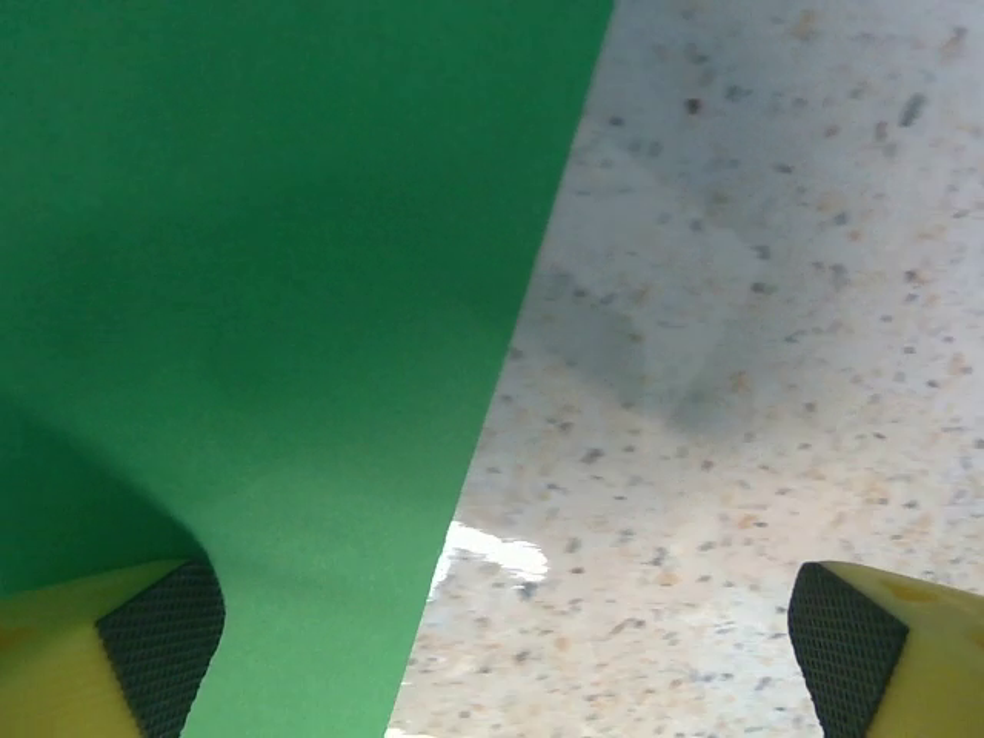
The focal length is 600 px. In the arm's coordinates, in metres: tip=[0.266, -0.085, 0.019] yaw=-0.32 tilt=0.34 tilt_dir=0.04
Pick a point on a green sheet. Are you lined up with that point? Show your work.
Green sheet: pixel (274, 208)
Where the gripper would land: (479, 543)
Offset right in the picture ≈ -0.026 m
Offset up in the picture ≈ 0.058 m
Picture right, in the arm's axes = (cos(yaw), sin(yaw)) = (cos(-0.32), sin(-0.32)) = (0.949, -0.315)
Picture up, in the arm's axes = (-sin(yaw), cos(yaw)) = (0.315, 0.949)
Move = offset right × picture right + offset up × picture up = -0.026 × (0.949, -0.315) + 0.058 × (0.315, 0.949) = (-0.006, 0.063) m
Target = tip + move = (0.266, -0.085) + (-0.006, 0.063) = (0.260, -0.022) m
Distance to move = √((-0.006)² + 0.063²) = 0.063 m
Lined up (within 0.02 m)? 0.063 ≥ 0.02, so no
